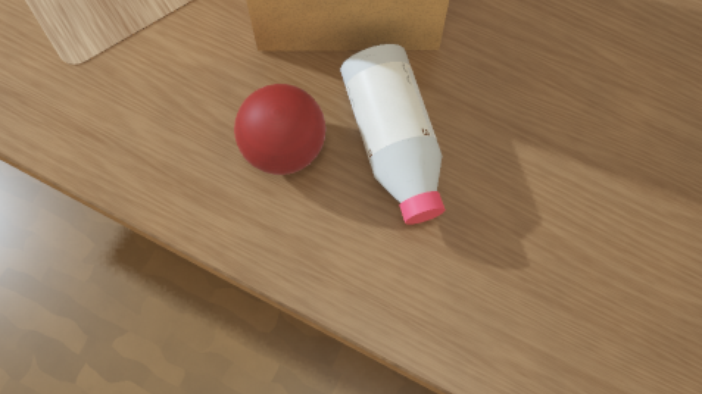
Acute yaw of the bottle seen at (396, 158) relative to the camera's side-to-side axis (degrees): 74
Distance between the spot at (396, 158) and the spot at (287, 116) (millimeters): 82
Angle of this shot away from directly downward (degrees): 16
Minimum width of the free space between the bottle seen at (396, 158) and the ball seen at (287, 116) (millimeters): 23
